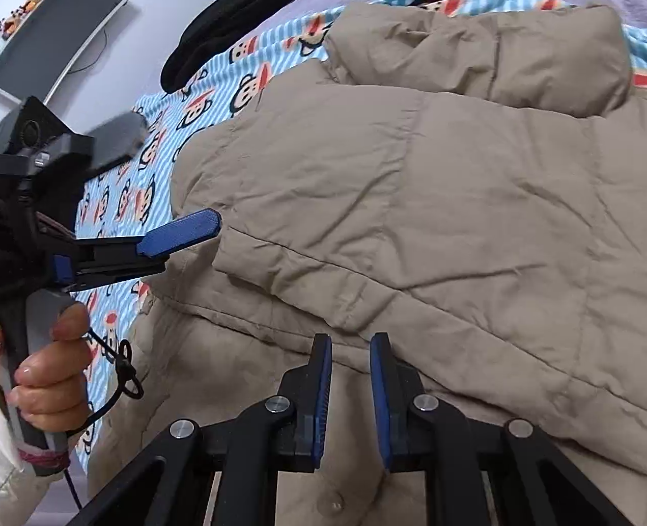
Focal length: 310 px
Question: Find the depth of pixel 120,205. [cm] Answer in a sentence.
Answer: The camera is separated from pixel 120,205 by 46.1 cm.

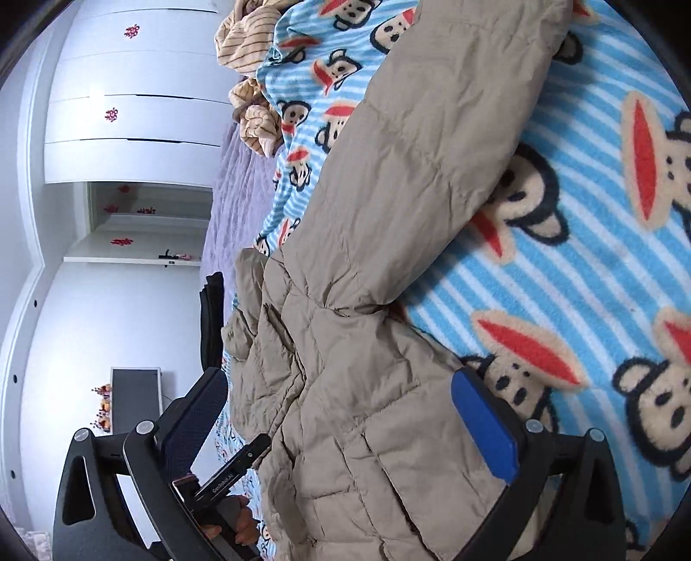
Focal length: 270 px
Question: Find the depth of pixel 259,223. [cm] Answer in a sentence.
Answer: The camera is separated from pixel 259,223 by 58.7 cm.

